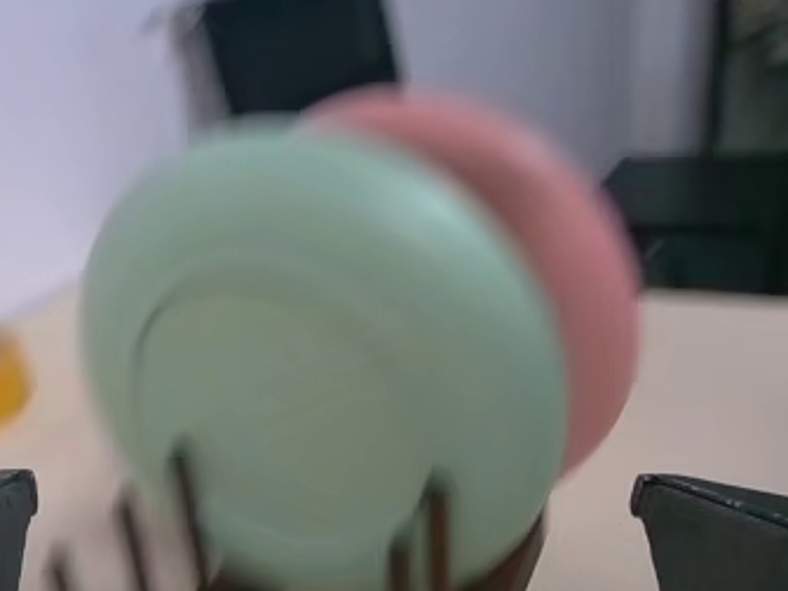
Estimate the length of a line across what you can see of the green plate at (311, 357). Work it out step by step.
True size ≈ 14.7 cm
Edge pixels: (87, 357), (559, 357)
Size in pixels = 559 - 87 = 472 px
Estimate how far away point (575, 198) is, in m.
0.285
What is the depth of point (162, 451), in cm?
30.4
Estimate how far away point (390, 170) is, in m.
0.234
